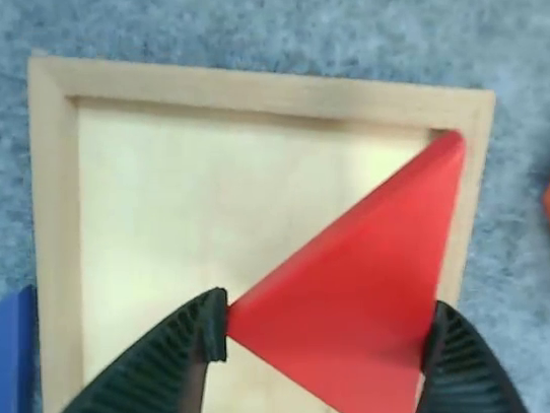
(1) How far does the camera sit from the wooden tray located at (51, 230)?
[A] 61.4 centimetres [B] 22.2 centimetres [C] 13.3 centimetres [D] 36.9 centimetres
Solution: C
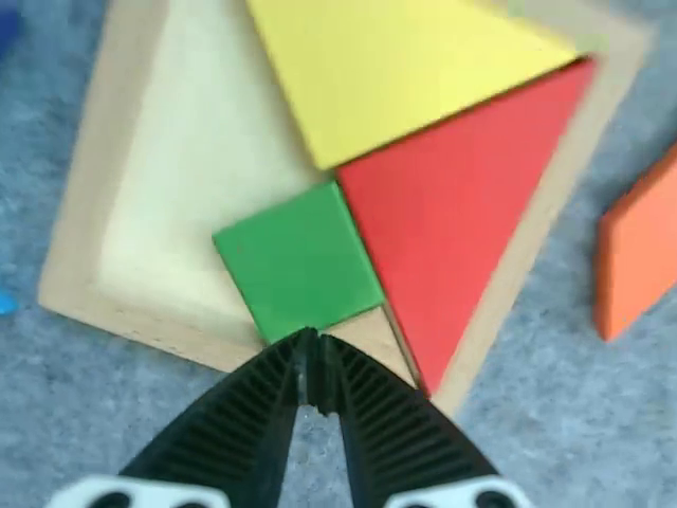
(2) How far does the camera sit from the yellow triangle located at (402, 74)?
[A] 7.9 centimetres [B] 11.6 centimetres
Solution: B
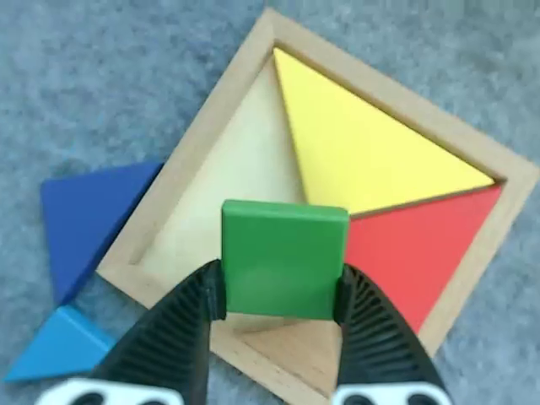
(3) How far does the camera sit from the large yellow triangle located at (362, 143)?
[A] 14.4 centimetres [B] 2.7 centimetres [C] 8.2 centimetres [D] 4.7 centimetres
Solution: A
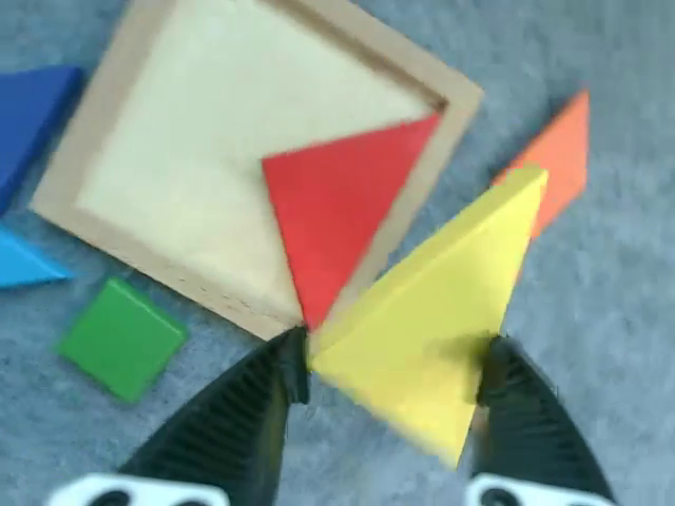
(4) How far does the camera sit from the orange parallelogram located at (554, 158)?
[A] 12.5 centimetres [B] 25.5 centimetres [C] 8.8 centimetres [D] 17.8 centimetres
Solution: D
